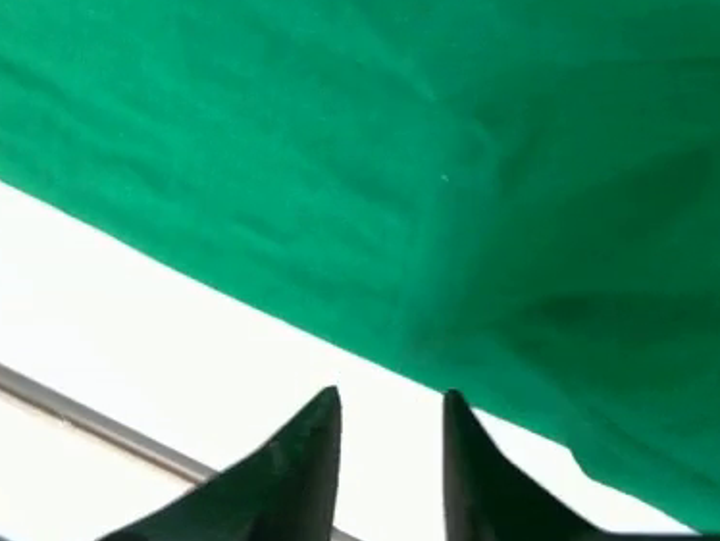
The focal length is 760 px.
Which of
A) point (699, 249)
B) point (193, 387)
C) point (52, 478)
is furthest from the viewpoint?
point (52, 478)

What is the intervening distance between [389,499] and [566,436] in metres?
0.088

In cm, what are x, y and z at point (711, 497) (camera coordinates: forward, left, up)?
(17.3, -8.4, -5.5)

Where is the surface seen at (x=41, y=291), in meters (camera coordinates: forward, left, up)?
(0.245, 0.100, -0.007)

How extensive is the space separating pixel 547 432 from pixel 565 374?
24 mm

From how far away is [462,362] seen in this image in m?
0.176

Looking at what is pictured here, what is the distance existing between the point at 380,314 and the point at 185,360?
0.279ft

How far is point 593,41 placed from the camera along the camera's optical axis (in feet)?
0.360

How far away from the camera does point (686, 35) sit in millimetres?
103

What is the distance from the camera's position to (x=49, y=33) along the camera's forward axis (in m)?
0.157

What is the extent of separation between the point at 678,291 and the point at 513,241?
0.032 m

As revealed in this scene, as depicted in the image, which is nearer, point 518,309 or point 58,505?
point 518,309

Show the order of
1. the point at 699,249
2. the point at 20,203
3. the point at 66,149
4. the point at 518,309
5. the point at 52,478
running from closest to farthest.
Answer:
the point at 699,249
the point at 518,309
the point at 66,149
the point at 20,203
the point at 52,478

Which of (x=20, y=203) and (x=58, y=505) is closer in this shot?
(x=20, y=203)

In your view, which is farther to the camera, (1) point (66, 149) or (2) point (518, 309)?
(1) point (66, 149)

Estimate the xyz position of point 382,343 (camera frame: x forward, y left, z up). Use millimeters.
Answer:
(184, -5, -18)

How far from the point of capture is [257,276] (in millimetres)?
187

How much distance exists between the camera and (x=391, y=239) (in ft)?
0.516

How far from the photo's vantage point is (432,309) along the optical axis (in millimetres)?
167

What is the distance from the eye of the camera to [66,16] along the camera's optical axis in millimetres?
151

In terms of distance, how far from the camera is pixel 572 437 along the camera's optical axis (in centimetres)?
17.9

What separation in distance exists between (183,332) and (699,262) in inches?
5.79

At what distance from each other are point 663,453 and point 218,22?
5.18 inches
